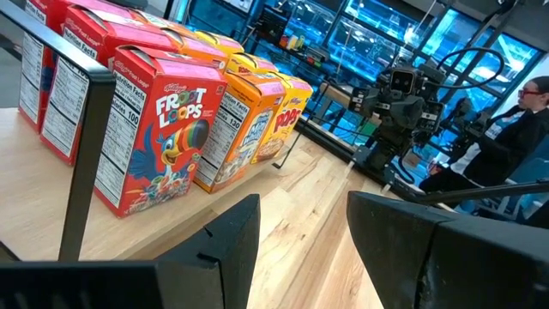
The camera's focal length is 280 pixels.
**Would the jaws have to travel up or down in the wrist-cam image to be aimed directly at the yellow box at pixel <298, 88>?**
Up

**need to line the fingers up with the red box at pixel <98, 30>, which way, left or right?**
Left

